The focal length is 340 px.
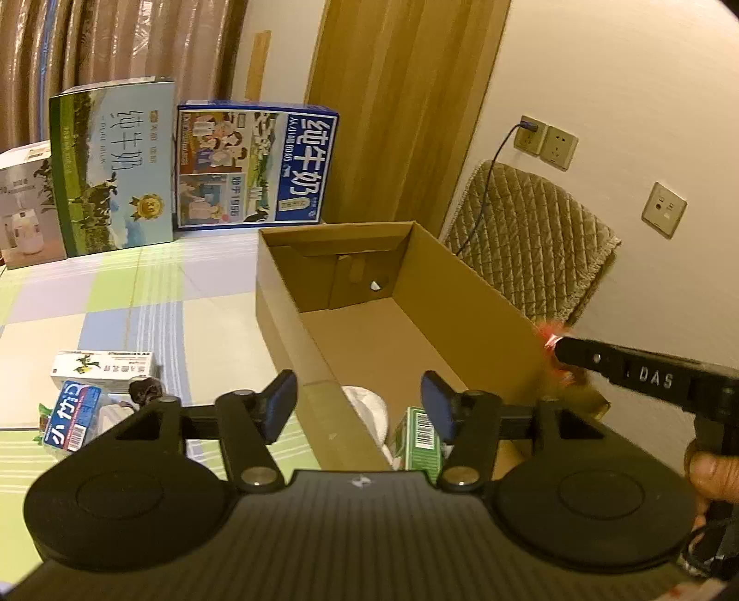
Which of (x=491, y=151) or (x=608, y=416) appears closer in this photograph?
(x=608, y=416)

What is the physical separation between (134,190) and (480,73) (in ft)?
2.804

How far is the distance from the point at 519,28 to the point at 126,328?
1075 millimetres

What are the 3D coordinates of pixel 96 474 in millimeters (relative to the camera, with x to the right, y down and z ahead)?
(-54, 37, 47)

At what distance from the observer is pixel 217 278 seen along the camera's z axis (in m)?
0.480

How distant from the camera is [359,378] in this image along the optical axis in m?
0.391

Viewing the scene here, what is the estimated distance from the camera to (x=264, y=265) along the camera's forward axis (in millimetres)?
344

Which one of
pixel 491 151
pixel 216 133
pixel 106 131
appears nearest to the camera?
pixel 106 131

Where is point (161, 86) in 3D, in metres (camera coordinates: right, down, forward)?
(-0.281, -0.290, 0.361)

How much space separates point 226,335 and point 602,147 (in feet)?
2.662

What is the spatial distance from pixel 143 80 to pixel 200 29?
954mm

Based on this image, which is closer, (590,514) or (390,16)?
(590,514)

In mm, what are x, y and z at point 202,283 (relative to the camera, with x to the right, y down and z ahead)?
(-230, -15, 464)

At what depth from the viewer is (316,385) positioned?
24.8cm

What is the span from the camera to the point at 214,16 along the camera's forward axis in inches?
36.16

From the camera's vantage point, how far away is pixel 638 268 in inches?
22.00

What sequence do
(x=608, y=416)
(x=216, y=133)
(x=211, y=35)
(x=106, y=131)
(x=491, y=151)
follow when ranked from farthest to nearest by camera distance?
(x=211, y=35), (x=491, y=151), (x=608, y=416), (x=216, y=133), (x=106, y=131)

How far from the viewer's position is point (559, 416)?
0.265 ft

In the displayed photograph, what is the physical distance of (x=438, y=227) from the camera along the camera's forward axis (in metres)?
1.030

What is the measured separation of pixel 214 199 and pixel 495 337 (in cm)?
49.8

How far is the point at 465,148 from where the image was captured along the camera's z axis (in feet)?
2.926

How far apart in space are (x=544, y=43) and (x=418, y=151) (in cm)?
46.5

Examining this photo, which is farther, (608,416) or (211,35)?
(211,35)
